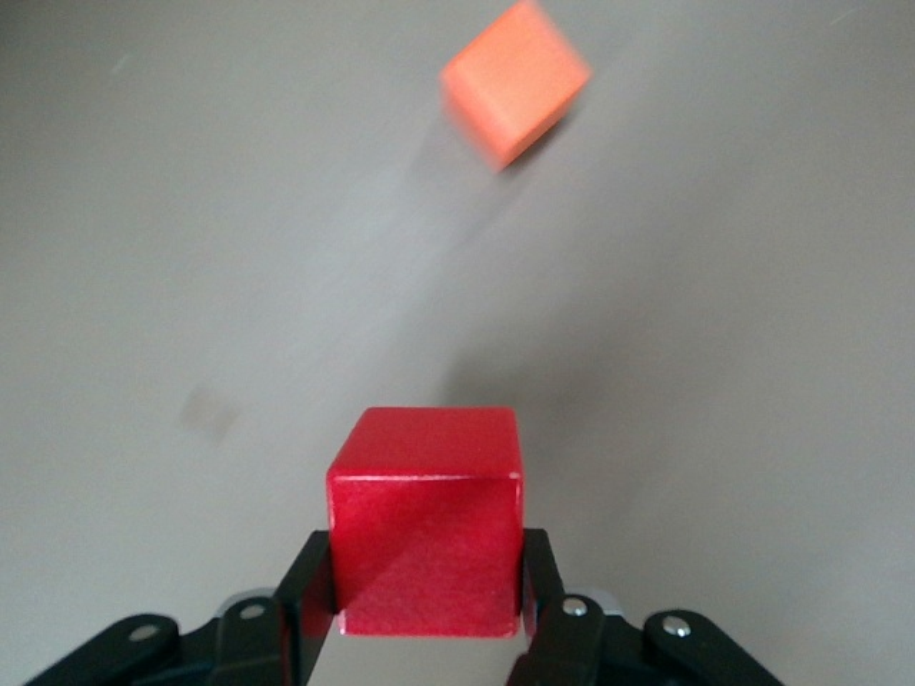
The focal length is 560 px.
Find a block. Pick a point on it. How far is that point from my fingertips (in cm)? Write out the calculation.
Where the fingertips would meet: pixel (427, 558), depth ≈ 16.4 cm
Block: pixel (423, 479), depth ≈ 13.6 cm
Ahead = object depth - fingertip depth = 13.6 - 16.4 = -2.8 cm
Right of the fingertips ≈ 0.1 cm
Down from the fingertips ≈ -3.0 cm
Distance = √(ahead² + right² + down²) = √((-2.8)² + 0.1² + (-3.0)²) = 4.1 cm
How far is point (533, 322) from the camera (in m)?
0.316
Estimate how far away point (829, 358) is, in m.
0.326
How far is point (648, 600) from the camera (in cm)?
33.5
